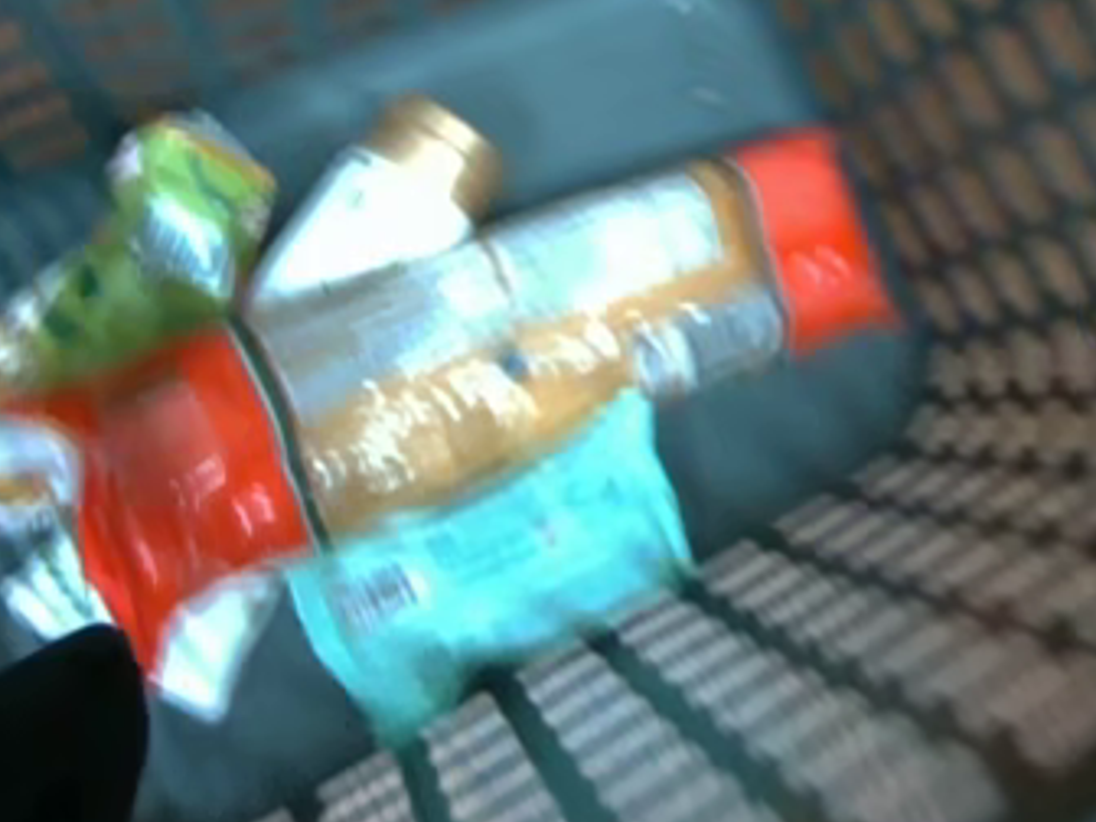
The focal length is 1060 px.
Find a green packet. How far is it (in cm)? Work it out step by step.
Location: (474, 585)
Endpoints: (325, 664), (671, 488)
Span in pixels = √((671 - 325)² + (664 - 488)²) = 388 px
Physical span ≈ 13.1 cm
Depth = focal length × physical span / span in pixels = 1060 × 13.1 / 388 = 35.8 cm
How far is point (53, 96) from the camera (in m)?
0.316
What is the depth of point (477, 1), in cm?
39.5
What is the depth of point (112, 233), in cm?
31.7
